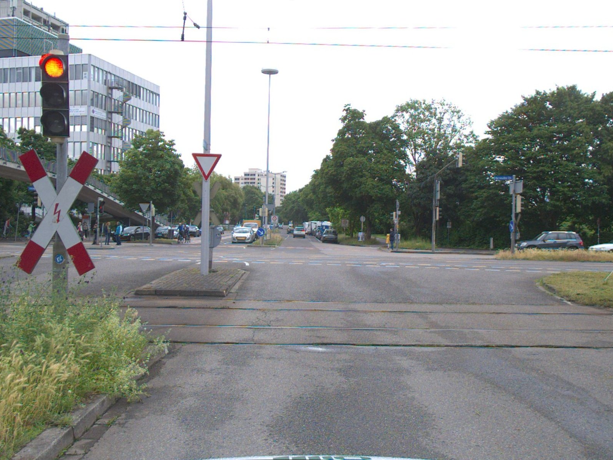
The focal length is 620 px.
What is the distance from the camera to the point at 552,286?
1595cm

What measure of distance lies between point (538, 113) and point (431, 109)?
14420 millimetres

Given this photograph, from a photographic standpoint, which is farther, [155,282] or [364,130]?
[364,130]

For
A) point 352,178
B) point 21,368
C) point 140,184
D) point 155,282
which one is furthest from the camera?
point 352,178

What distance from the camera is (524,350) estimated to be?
8.08m

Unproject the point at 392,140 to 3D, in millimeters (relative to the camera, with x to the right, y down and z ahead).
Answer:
(9240, -9253, 67099)

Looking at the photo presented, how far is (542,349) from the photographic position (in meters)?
8.18

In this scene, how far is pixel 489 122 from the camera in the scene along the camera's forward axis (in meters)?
58.4

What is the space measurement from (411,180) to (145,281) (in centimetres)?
5396

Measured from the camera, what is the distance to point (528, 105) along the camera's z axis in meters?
57.4

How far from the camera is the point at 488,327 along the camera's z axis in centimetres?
1009

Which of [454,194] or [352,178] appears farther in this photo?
[352,178]

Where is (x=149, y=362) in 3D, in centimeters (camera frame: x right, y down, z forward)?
(-162, 130, 635)

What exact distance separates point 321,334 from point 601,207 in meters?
53.9

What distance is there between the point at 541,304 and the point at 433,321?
4094 millimetres

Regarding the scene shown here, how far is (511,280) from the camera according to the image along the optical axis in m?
18.0

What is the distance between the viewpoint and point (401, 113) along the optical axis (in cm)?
6783

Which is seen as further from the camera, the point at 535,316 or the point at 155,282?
the point at 155,282

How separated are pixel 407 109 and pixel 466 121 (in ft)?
21.9

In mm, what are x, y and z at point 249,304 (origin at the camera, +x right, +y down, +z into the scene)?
(-1127, 1415, 12336)

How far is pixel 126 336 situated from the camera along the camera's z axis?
5.93 metres

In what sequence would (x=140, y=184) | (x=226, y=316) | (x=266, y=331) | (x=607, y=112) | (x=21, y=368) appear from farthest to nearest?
1. (x=607, y=112)
2. (x=140, y=184)
3. (x=226, y=316)
4. (x=266, y=331)
5. (x=21, y=368)

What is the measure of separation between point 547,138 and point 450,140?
17.8m
